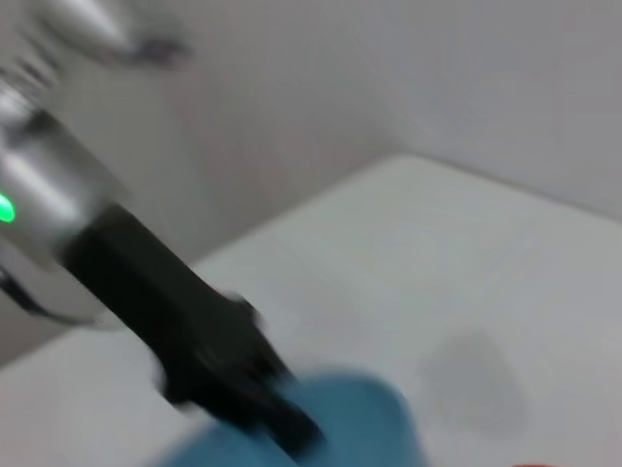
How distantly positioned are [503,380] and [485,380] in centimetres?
1.1

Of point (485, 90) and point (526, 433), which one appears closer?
point (526, 433)

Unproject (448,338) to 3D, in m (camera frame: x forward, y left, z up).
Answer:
(0.539, -0.095, -0.073)

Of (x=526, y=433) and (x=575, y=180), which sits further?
(x=575, y=180)

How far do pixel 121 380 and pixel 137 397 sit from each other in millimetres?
34

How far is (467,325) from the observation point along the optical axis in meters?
0.55

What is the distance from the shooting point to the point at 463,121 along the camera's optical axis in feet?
2.28

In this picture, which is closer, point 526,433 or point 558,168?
point 526,433

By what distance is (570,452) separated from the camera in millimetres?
425

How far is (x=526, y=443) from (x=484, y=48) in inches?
12.62

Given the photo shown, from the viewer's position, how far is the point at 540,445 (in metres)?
0.43

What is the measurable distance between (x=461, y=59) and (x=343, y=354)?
0.882 feet

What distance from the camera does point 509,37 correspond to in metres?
0.59

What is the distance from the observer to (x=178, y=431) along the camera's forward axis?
1.834 ft

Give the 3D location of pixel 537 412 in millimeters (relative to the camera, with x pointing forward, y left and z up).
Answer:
(457, -133, -105)

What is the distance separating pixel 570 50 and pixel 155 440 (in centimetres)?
40.0

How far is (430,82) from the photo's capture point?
2.308ft

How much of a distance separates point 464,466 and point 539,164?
292mm

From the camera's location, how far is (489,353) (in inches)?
20.20

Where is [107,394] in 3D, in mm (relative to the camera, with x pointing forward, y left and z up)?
(627, 162, -128)

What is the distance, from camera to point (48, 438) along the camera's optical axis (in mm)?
608
